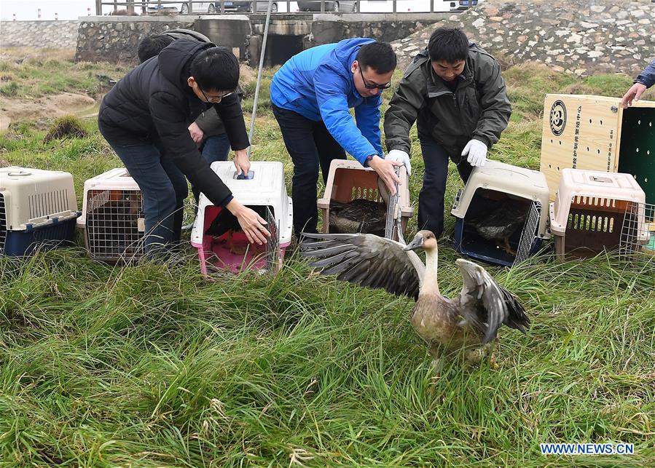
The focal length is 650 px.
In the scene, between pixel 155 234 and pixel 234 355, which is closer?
pixel 234 355

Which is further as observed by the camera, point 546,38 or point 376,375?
point 546,38

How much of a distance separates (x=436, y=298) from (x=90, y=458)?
1410mm

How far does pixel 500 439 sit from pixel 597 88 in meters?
10.0

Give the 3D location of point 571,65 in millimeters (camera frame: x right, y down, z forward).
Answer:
(5049, -3496, 13359)

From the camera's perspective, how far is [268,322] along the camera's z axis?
3.07 meters

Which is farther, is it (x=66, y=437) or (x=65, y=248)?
(x=65, y=248)

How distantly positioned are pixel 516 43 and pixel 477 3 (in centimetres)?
332

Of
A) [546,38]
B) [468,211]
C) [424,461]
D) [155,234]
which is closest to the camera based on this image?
[424,461]

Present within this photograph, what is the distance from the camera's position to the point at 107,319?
2.93 metres

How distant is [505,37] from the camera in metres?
14.5

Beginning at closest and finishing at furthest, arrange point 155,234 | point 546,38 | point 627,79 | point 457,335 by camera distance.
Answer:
point 457,335 → point 155,234 → point 627,79 → point 546,38

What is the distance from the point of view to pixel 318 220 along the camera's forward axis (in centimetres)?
485

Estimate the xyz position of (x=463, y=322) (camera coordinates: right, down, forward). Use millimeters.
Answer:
(557, 361, 2643)

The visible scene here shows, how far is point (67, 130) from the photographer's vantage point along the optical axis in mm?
8672

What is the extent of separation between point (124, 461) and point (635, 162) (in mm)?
4309

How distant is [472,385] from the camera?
98.1 inches

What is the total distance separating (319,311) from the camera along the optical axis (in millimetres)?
3113

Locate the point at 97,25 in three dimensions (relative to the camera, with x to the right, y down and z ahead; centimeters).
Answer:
(-631, -573, 1775)

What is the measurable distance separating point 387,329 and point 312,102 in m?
1.64

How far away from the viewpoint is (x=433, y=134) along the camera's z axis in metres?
4.29

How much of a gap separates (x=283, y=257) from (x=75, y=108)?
33.7 ft

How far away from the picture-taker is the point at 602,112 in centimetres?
450
